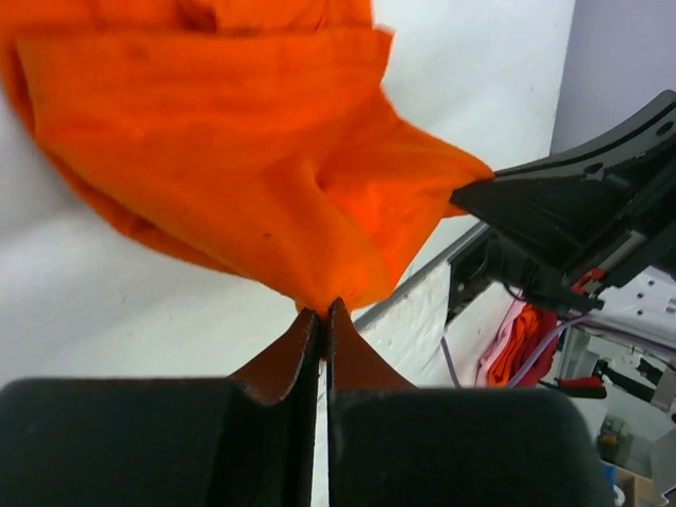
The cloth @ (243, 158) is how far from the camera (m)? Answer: 0.216
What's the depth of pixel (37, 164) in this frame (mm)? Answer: 173
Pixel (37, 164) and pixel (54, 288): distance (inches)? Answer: 2.3
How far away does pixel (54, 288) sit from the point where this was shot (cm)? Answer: 19.1
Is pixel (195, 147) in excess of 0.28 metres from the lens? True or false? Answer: False.
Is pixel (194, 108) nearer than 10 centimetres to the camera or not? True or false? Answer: False.
